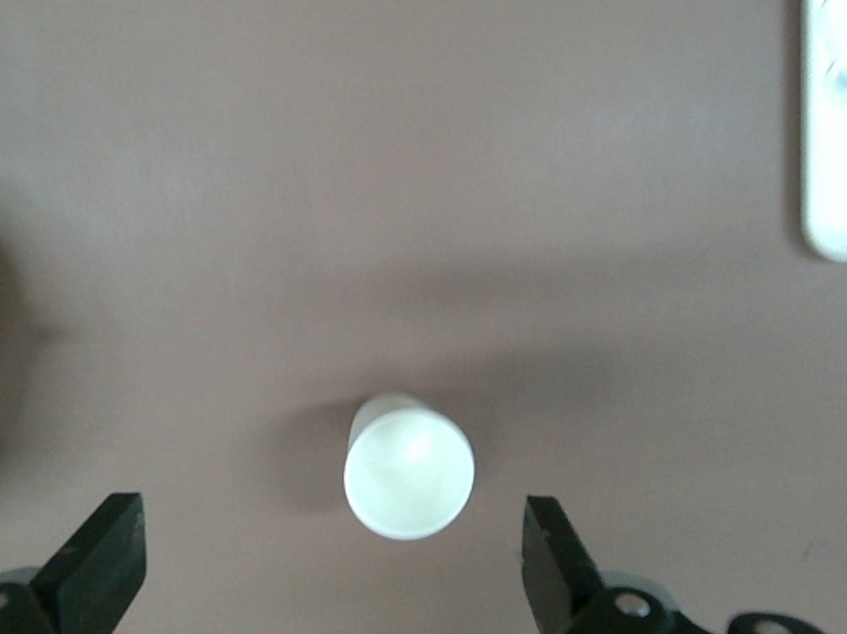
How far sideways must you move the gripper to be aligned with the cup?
Maybe 3.1 cm to the right.

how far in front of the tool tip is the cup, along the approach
20.6 cm more.

